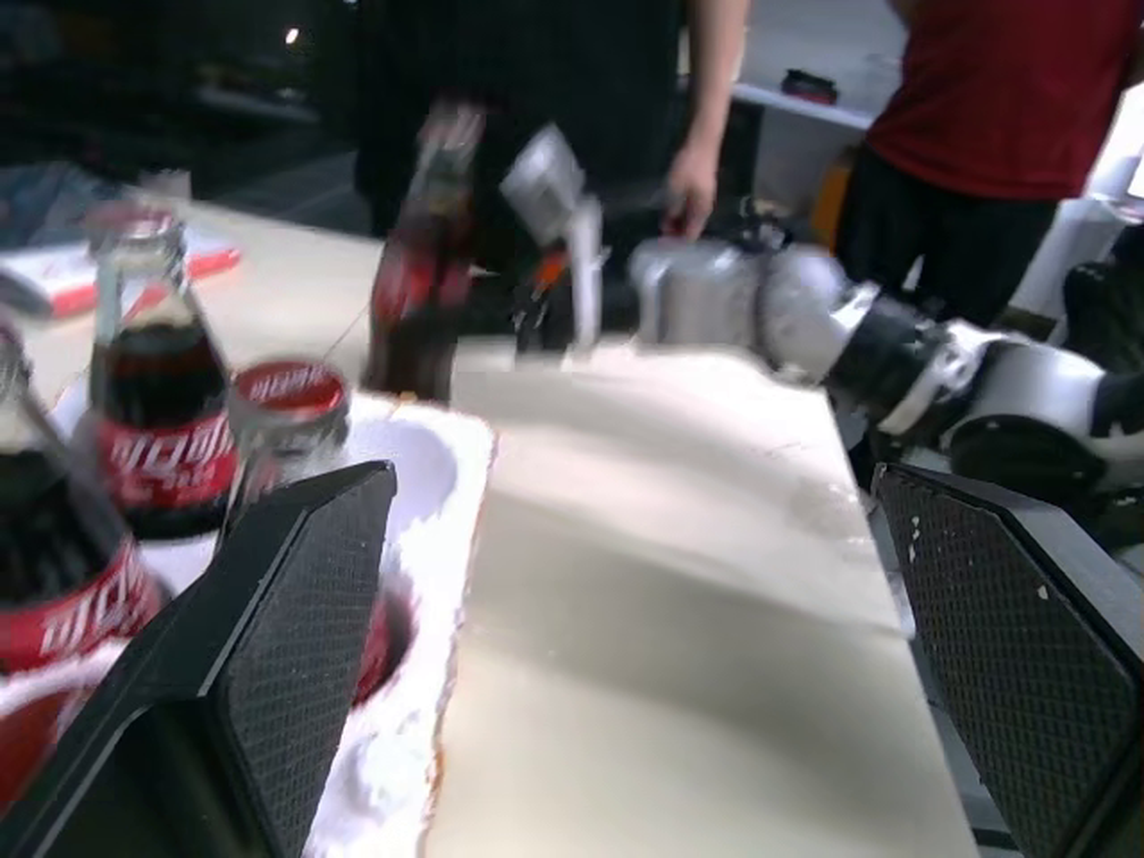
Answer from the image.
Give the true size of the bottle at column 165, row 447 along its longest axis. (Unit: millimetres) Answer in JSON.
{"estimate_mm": 124}

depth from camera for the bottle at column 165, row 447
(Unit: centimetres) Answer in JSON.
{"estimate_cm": 26}

